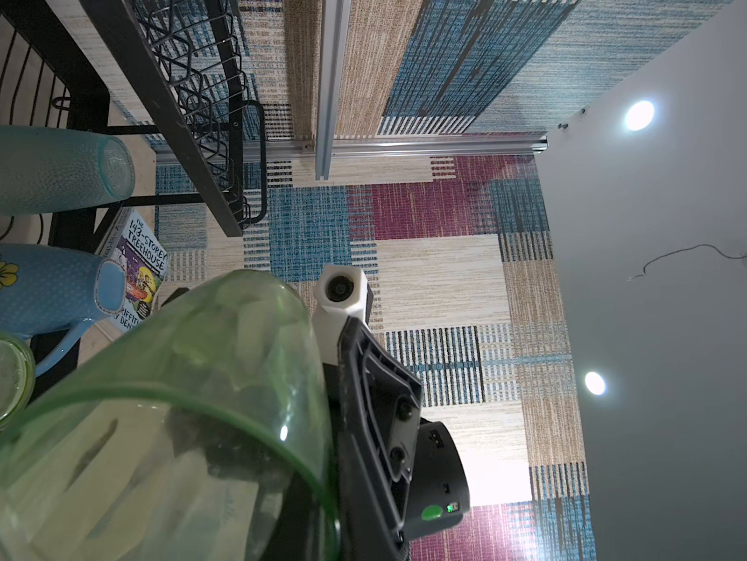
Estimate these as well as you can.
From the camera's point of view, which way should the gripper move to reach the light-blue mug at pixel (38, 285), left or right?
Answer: left
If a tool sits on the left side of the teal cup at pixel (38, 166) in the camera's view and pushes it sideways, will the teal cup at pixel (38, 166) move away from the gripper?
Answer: no
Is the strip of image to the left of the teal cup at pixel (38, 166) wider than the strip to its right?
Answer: no
